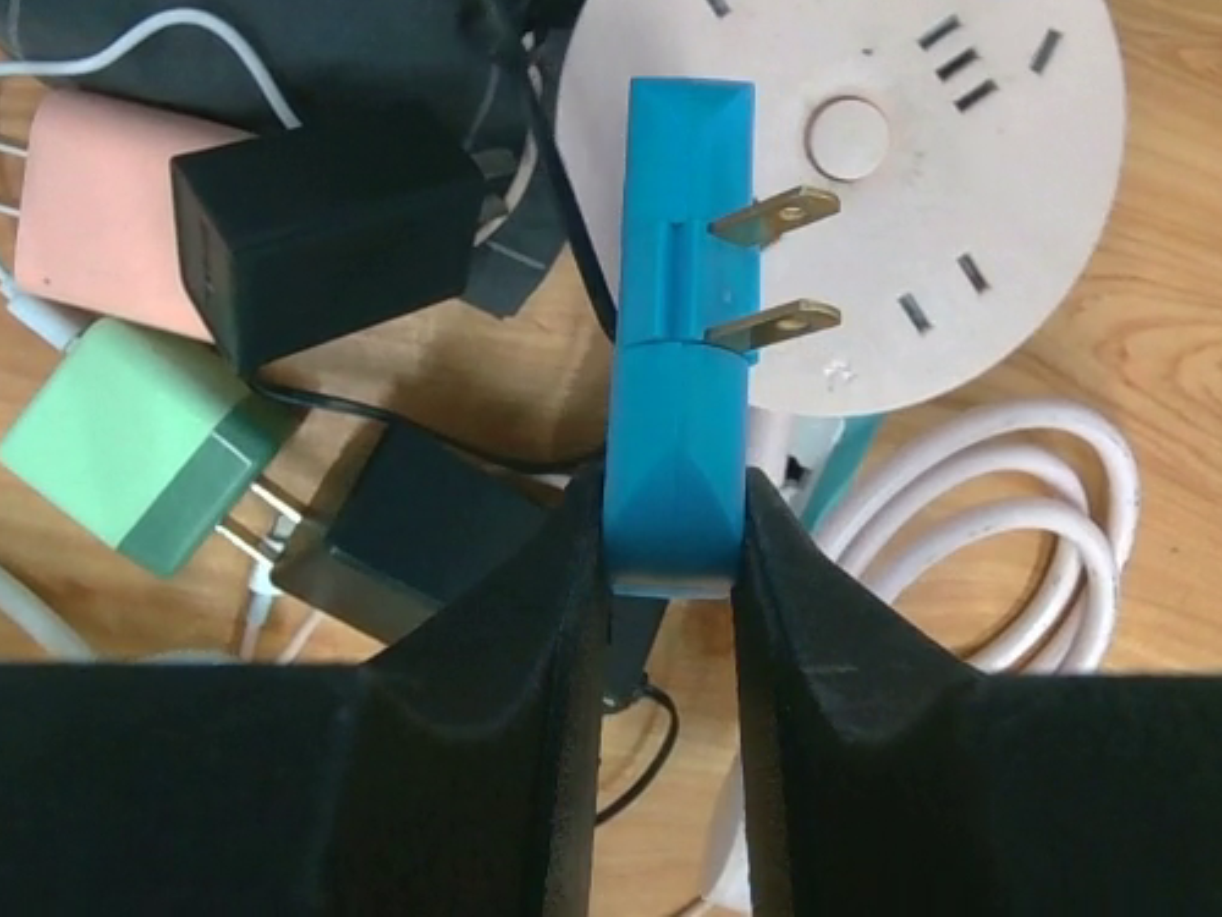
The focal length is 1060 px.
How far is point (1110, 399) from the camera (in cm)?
26.4
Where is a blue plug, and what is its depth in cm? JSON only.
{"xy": [678, 282], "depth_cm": 12.3}
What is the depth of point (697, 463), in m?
0.120
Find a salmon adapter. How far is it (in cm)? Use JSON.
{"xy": [79, 196], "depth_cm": 20.4}
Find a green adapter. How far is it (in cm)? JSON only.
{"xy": [140, 441], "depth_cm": 21.5}
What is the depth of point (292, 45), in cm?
20.7
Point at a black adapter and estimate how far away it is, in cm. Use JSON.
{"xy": [323, 245], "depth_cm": 18.4}
